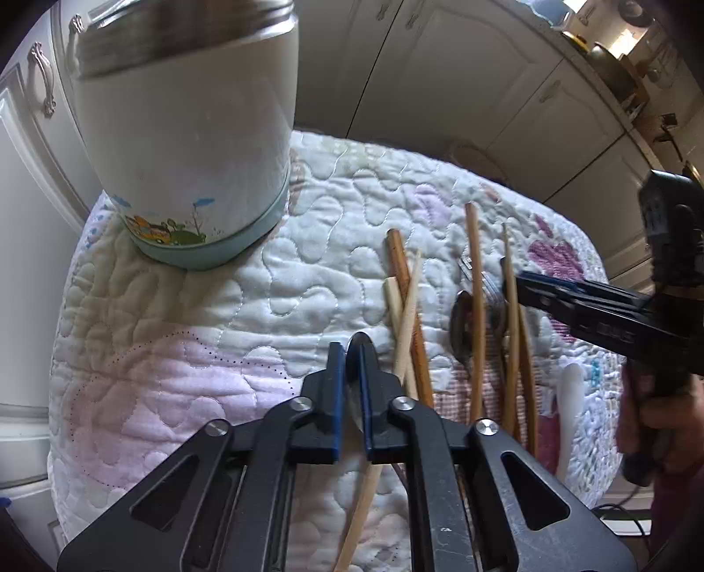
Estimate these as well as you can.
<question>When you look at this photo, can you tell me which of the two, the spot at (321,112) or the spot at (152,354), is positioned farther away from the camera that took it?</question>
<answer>My answer is the spot at (321,112).</answer>
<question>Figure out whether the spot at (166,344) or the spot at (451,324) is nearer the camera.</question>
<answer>The spot at (166,344) is in front.</answer>
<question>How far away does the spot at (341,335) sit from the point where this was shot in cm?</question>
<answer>13.9 cm from the camera.</answer>
